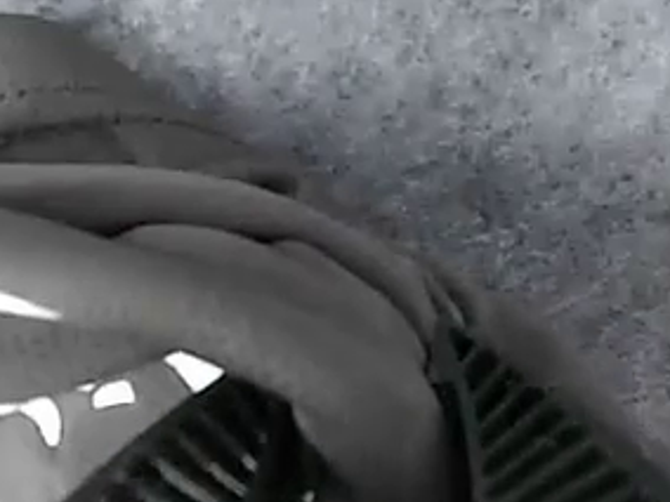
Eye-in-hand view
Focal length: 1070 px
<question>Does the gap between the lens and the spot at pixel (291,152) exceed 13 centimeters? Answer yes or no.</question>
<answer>yes</answer>
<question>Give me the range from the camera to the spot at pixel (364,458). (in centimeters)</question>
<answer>It's roughly 11.2 centimeters from the lens.</answer>
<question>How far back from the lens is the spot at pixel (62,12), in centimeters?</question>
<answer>About 16.4 centimeters from the camera.</answer>
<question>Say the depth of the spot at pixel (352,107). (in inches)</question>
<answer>Close to 6.3 inches.</answer>
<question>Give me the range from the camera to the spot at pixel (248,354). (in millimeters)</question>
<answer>Estimated at 115 millimeters.</answer>
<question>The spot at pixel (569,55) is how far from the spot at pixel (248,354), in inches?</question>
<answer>Somewhere around 2.7 inches.</answer>
